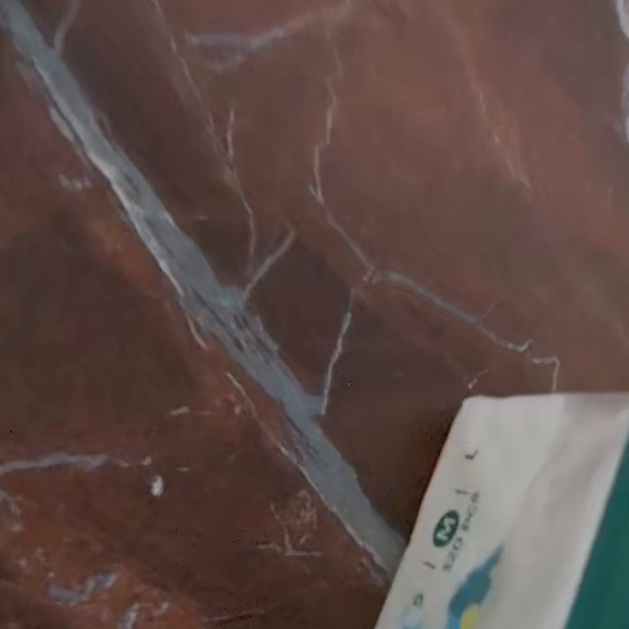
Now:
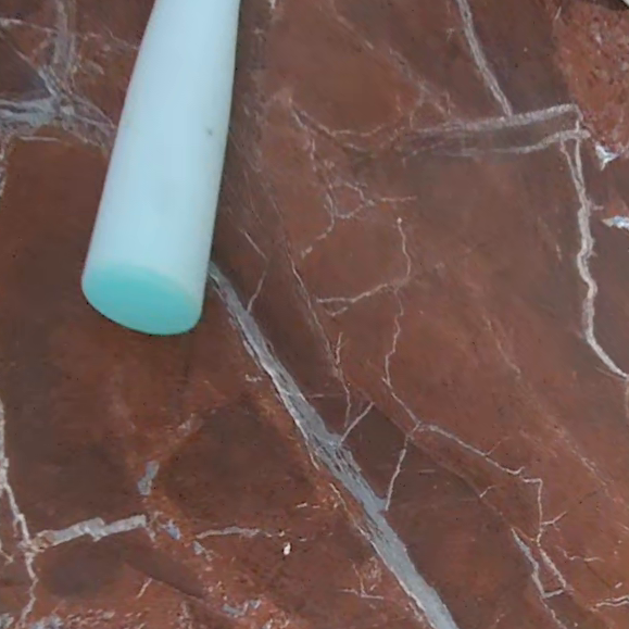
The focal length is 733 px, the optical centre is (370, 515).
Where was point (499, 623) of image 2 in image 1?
hidden
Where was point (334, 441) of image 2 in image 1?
[230, 299]
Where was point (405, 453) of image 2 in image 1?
[351, 319]
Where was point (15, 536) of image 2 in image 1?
out of view
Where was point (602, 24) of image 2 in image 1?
out of view
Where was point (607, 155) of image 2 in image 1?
out of view
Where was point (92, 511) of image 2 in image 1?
out of view
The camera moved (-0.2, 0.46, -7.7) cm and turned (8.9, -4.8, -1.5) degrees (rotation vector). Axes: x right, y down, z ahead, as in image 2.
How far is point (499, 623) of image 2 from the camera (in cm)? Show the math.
Match in image 1: hidden, so can't triangulate
Depth: about 21.6 cm
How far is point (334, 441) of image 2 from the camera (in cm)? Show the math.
Match in image 1: (230, 299)
Lens distortion: small, but non-square pixels can throw off triangulation
Depth: about 20.0 cm
